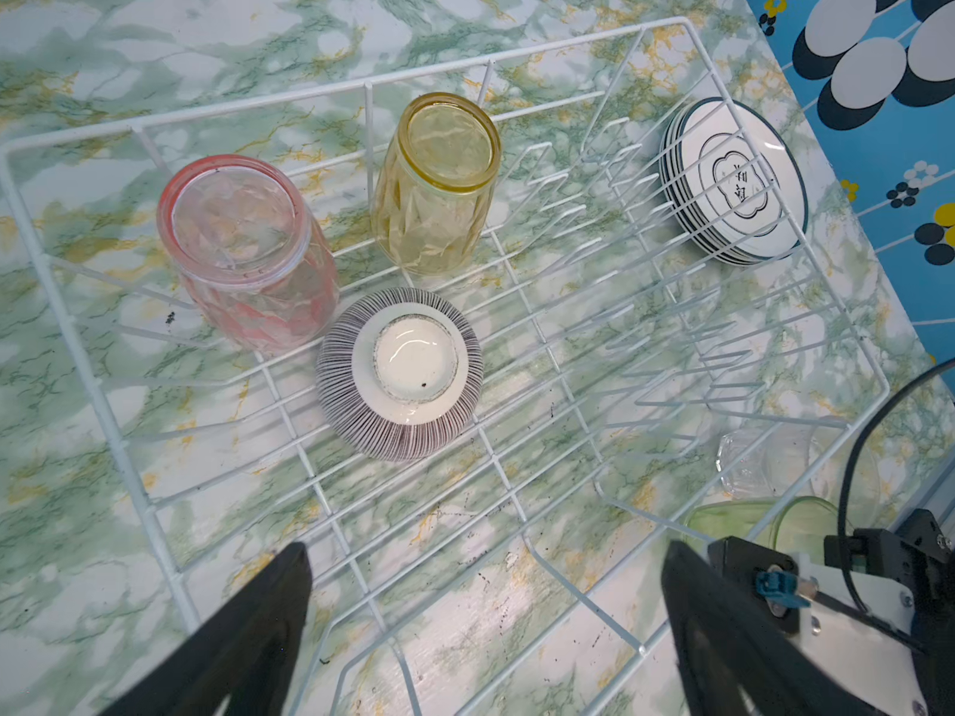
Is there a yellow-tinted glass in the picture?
Yes, there is.
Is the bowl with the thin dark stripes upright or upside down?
The striped bowl is upside down, with its base facing up.
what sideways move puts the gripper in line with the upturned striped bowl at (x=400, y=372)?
left: 4.5 centimetres
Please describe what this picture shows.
The picture shows a white wire dish rack on a marble-patterned surface, holding a pink glass, a yellow glass, a striped bowl and some white plates, with more glassware and part of a robotic device at the lower right.
